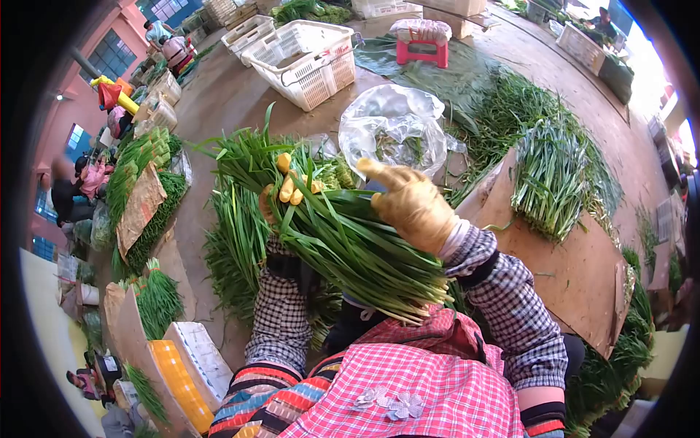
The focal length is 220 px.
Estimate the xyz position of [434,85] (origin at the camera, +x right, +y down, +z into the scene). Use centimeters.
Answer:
(44.6, -86.8, 111.3)

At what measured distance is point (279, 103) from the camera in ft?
4.27

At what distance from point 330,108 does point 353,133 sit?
47.7cm

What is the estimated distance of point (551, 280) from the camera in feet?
1.36

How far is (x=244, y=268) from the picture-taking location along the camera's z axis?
50.3 centimetres

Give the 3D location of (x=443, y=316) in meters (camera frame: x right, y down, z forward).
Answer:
(0.157, 0.168, 0.383)

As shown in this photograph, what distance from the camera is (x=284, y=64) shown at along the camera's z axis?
1.20 meters

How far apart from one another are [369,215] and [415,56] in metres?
1.51

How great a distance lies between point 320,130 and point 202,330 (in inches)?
51.05

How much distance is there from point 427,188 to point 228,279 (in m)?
0.61

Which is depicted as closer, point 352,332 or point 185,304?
point 352,332

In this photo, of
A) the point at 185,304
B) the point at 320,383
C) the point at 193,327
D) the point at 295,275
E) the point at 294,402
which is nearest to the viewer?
the point at 294,402

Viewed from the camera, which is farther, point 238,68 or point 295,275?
point 238,68

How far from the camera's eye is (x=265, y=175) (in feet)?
0.94

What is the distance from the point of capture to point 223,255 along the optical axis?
0.58m

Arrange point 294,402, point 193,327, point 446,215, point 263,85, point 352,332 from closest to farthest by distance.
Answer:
point 294,402
point 446,215
point 352,332
point 193,327
point 263,85

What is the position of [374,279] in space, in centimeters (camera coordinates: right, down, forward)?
(1.9, 7.7, 32.7)

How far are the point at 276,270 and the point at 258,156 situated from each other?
18.1 centimetres

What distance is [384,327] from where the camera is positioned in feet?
1.28

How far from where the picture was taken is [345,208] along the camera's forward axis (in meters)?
0.33

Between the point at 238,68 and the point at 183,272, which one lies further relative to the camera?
the point at 238,68

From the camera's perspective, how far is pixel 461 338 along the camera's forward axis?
13.44 inches

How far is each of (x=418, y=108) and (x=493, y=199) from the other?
66.7 cm
